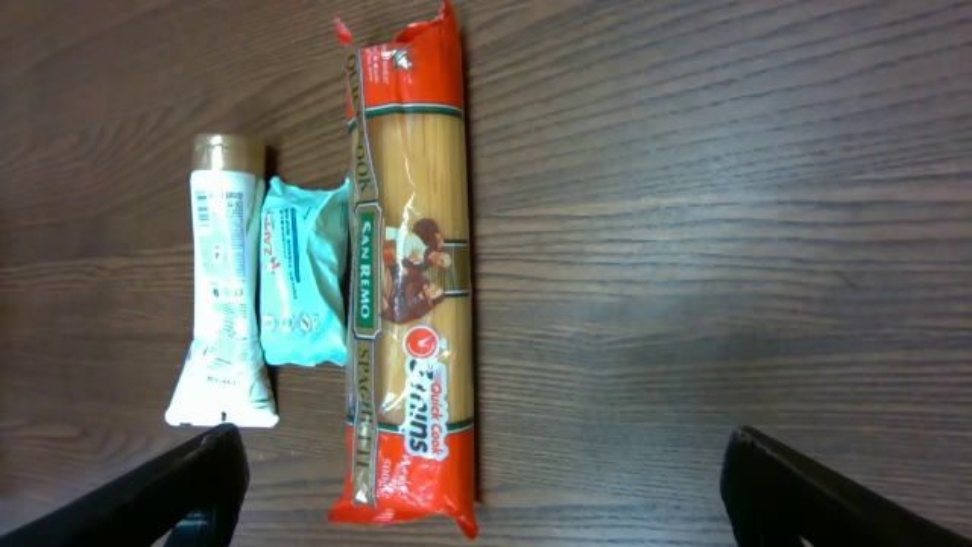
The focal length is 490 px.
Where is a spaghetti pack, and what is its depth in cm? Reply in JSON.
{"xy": [410, 480], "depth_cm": 27.9}
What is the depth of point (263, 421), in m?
0.363
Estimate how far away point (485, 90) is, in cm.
30.2
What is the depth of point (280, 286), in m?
0.338
